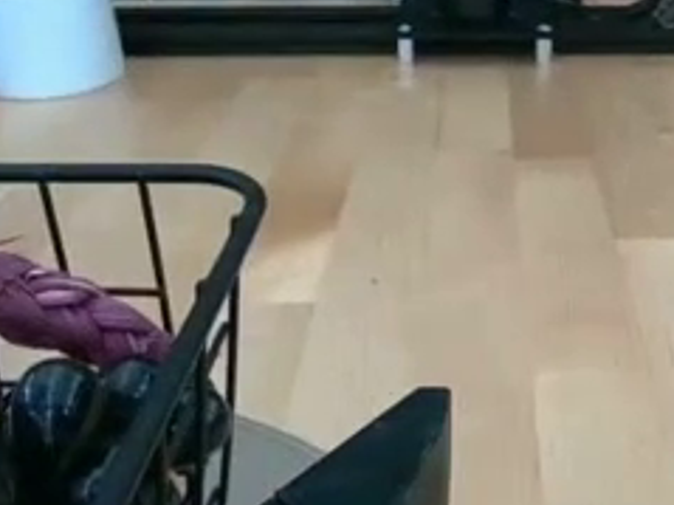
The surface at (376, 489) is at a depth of 77 mm.
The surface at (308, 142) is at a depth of 633 mm.
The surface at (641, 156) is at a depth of 579 mm.
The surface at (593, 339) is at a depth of 399 mm.
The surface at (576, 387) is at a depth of 368 mm.
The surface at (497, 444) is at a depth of 343 mm.
